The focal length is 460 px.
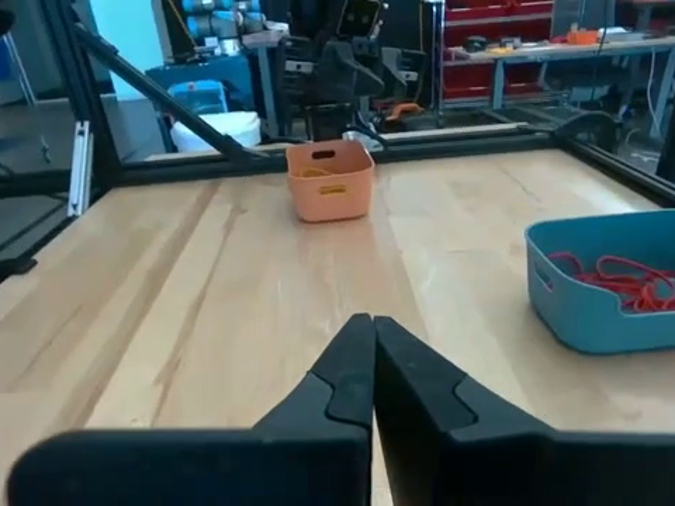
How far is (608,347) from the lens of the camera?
0.984 ft

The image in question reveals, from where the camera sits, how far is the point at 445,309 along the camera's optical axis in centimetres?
37.1

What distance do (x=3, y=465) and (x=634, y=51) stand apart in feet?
13.404

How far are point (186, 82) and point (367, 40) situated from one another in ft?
7.479

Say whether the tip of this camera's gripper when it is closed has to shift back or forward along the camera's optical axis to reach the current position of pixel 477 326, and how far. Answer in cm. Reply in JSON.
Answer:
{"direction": "forward", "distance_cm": 23.9}

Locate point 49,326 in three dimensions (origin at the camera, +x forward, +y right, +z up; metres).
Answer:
(0.393, -0.252, -0.065)

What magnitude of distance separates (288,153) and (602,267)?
16.09 inches

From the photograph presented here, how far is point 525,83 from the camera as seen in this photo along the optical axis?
354.5 cm

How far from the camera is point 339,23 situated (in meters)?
0.501

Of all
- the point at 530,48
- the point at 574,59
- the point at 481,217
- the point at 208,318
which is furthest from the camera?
the point at 574,59

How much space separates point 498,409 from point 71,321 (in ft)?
1.399

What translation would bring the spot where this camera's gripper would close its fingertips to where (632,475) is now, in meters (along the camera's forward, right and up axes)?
(-0.073, 0.014, 0.002)

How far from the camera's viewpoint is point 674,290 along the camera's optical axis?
35.1cm

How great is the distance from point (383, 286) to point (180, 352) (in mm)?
180

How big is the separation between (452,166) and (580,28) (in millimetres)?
3611

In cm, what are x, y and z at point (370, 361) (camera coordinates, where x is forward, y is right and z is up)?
(7.9, 0.6, -1.9)

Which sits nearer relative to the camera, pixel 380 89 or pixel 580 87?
pixel 380 89

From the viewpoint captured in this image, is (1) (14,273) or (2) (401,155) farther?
(2) (401,155)

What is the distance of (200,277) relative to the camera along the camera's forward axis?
0.450m

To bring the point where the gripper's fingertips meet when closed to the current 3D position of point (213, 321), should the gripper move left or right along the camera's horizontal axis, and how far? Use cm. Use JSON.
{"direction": "left", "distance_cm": 11.4}

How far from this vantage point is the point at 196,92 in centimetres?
250.7

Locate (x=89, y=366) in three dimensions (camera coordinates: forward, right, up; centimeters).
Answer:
(34.3, -19.0, -8.7)

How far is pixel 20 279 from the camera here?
0.477 meters

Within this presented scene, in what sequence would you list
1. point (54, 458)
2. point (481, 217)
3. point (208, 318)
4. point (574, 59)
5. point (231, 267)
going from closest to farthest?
point (54, 458) → point (208, 318) → point (231, 267) → point (481, 217) → point (574, 59)

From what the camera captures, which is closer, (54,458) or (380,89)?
(54,458)

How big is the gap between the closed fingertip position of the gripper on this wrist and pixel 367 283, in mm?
307

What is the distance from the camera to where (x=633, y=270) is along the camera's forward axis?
372 millimetres
